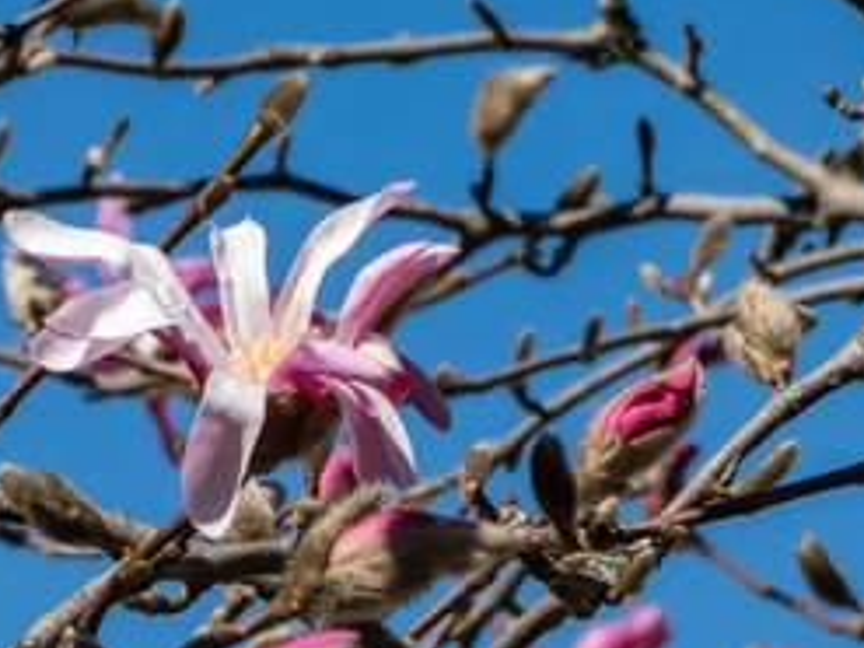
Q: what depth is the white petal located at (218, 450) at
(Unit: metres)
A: approximately 0.682 metres
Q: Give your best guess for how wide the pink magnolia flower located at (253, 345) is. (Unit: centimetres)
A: approximately 8.7 centimetres
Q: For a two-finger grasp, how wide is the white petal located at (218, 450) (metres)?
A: approximately 0.012 metres
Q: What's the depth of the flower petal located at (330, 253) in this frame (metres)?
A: approximately 0.749 metres
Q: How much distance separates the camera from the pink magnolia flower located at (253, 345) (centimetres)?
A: approximately 73.7 centimetres
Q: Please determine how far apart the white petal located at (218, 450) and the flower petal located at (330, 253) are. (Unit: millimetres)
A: approximately 80 millimetres
